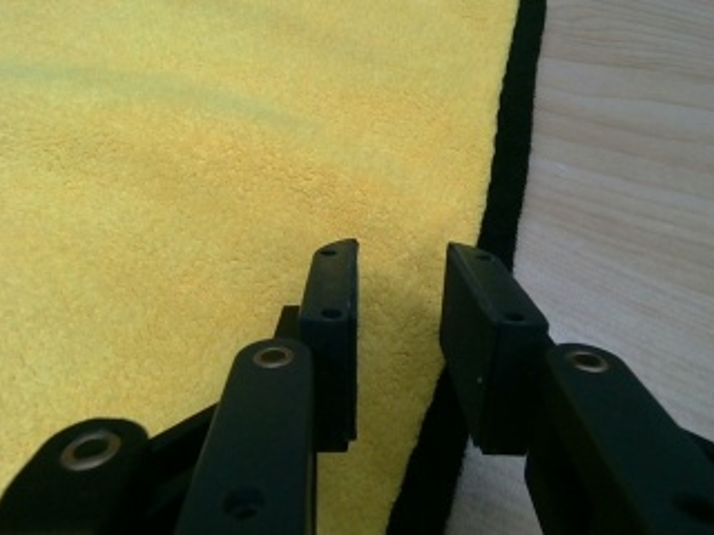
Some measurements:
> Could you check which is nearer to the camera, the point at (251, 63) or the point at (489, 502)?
That would be the point at (489, 502).
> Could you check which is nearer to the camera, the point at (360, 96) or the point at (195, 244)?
That would be the point at (195, 244).
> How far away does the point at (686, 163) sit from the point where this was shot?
5.7 inches or so.
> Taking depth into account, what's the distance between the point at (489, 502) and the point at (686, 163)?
I get 4.6 inches.
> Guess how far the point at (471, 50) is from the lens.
It's 6.5 inches away.
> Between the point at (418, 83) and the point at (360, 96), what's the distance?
0.8 inches or so.
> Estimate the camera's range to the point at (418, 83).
6.3 inches, roughly.
